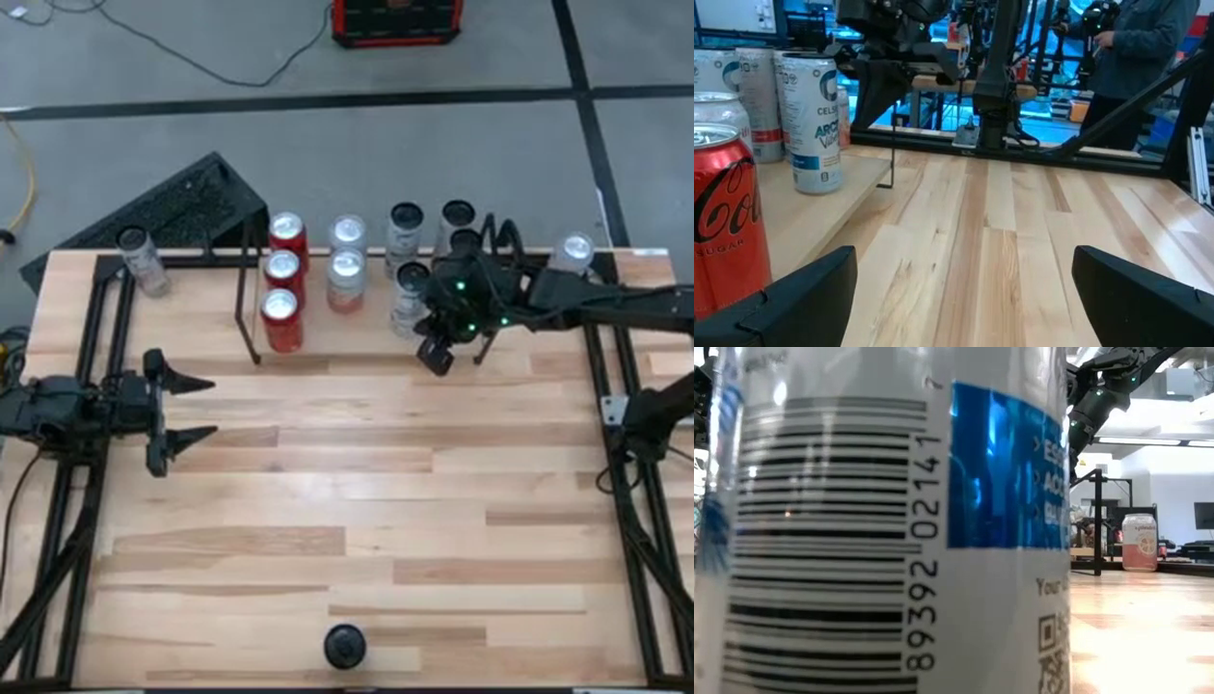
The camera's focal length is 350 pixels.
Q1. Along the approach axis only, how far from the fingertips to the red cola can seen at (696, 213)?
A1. Approximately 8.3 cm.

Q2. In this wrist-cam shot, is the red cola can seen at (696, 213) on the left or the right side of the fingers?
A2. Left.

